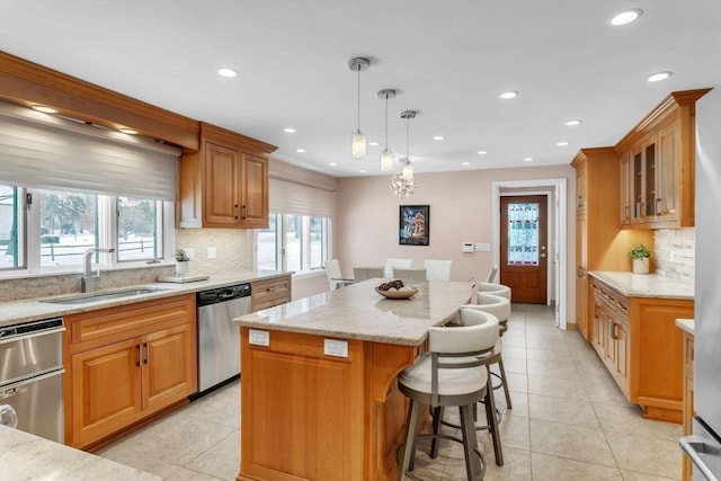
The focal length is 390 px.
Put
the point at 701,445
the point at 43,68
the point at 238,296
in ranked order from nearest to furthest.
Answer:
1. the point at 701,445
2. the point at 43,68
3. the point at 238,296

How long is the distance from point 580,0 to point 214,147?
3160 millimetres

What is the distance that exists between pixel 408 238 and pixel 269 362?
15.8 ft

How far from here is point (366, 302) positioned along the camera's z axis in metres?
2.61

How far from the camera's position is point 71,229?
9.74 ft

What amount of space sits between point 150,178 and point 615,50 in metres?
3.55

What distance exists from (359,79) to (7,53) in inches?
79.8

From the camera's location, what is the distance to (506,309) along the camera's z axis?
2.57 metres

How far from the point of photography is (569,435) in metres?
2.67

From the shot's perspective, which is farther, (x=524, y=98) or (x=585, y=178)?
(x=585, y=178)

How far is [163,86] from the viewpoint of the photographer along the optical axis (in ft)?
8.98

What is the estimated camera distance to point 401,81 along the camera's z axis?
2.67 metres

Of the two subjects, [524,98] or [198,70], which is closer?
[198,70]

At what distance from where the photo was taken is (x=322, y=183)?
652cm

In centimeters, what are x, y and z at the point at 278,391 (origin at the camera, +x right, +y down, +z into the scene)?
(-42, 77, 200)

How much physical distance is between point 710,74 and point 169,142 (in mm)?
4022

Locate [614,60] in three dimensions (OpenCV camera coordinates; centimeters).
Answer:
(151, -107, 234)

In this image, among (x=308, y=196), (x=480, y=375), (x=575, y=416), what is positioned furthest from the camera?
(x=308, y=196)

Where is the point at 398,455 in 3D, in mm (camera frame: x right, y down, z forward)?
(214, 1218, 2229)

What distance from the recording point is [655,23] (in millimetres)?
1916

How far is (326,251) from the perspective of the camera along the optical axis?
691cm

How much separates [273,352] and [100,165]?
2.16 meters

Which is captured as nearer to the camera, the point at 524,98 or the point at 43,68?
the point at 43,68
